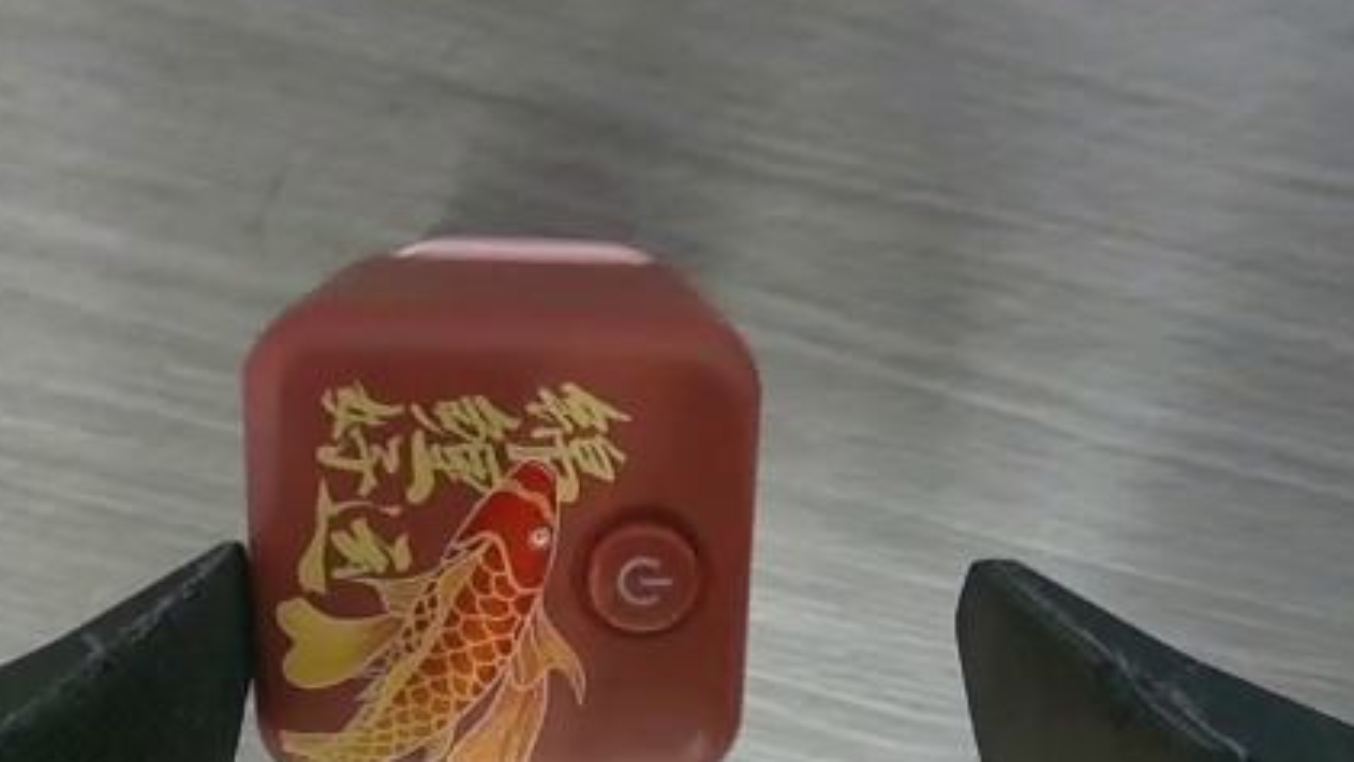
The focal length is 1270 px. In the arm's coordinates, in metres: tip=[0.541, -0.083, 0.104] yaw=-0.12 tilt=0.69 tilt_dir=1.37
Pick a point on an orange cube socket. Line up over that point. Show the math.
Orange cube socket: at (506, 435)
Spot straight below the gripper: (621, 582)
Offset right in the picture ≈ -0.013 m
Offset up in the picture ≈ 0.020 m
Picture right, in the arm's axes = (cos(yaw), sin(yaw)) = (cos(-0.12), sin(-0.12)) = (0.993, -0.120)
Picture up, in the arm's axes = (-sin(yaw), cos(yaw)) = (0.120, 0.993)
Move = offset right × picture right + offset up × picture up = -0.013 × (0.993, -0.120) + 0.020 × (0.120, 0.993) = (-0.011, 0.021) m
Target = tip + move = (0.541, -0.083) + (-0.011, 0.021) = (0.530, -0.062) m
Distance to move = √((-0.011)² + 0.021²) = 0.024 m
Lined up before moving (within 0.02 m)? 0.024 ≥ 0.02, so no
